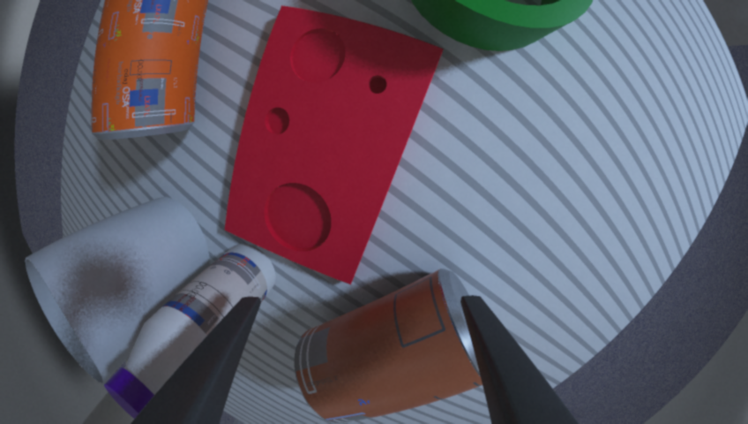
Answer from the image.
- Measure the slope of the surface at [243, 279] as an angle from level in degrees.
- 90°.
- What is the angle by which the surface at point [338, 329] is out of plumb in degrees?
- 4°.
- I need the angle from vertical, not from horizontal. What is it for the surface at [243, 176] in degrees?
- 90°.
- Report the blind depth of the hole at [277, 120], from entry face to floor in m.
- 0.005 m.
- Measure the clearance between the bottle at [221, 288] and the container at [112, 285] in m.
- 0.015 m.
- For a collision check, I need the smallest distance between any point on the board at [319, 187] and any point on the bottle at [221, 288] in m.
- 0.009 m.
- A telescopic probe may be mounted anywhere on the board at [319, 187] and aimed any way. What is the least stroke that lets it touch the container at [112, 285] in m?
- 0.034 m.
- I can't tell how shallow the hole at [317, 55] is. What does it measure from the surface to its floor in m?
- 0.003 m.
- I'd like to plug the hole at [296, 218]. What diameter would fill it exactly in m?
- 0.045 m.
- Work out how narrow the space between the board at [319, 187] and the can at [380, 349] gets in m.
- 0.016 m.
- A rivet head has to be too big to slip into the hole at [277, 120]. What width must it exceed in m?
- 0.016 m.
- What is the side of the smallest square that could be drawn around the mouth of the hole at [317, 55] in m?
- 0.032 m.
